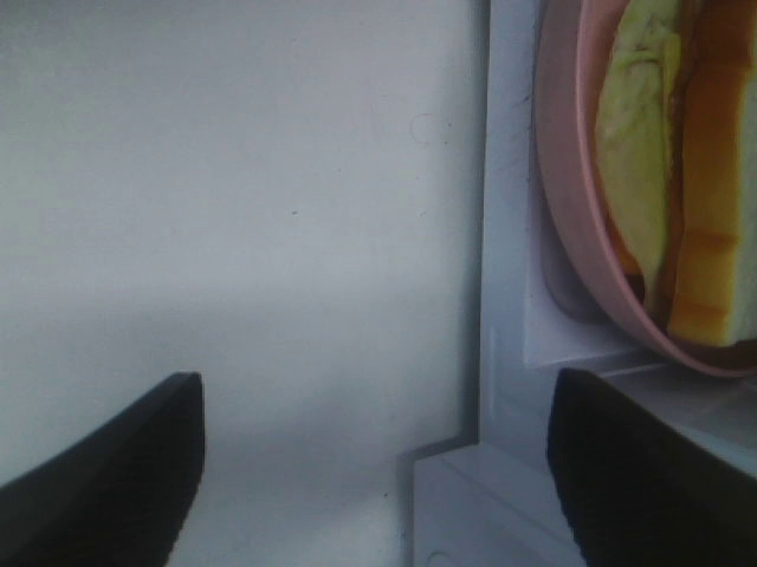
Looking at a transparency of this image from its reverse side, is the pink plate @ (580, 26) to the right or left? left
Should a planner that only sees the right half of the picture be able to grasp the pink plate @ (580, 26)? yes
